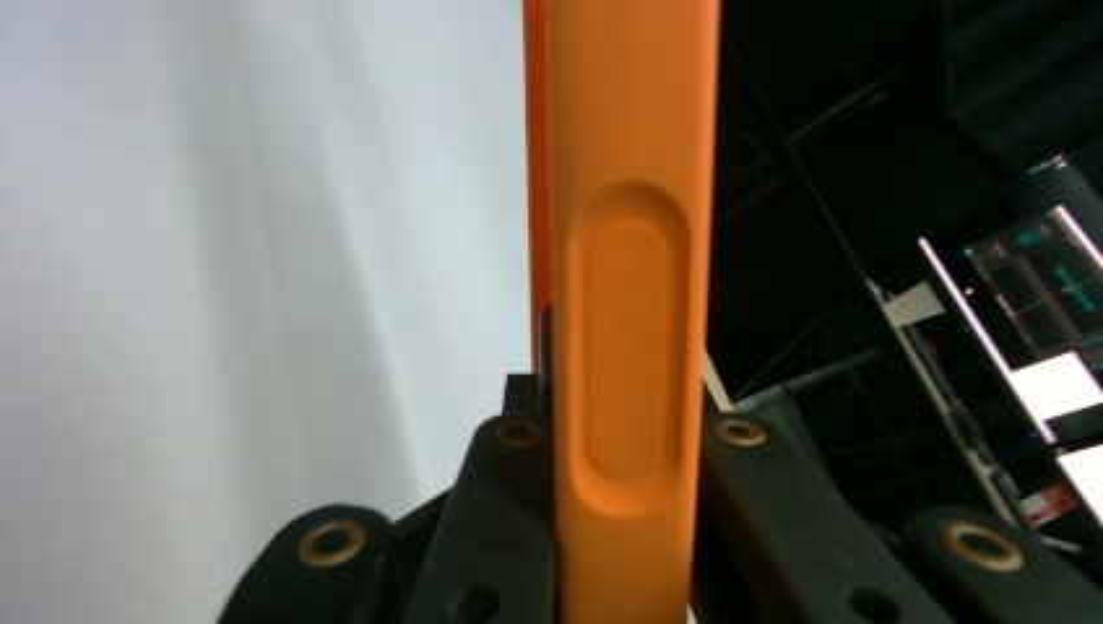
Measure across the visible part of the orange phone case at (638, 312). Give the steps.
Actual size ≈ 1.3 cm
Endpoints: (555, 312), (703, 312)
Size in pixels = 703 − 555 = 148 px
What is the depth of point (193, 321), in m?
0.17
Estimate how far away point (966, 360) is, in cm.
153.1
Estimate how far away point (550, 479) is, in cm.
6.6
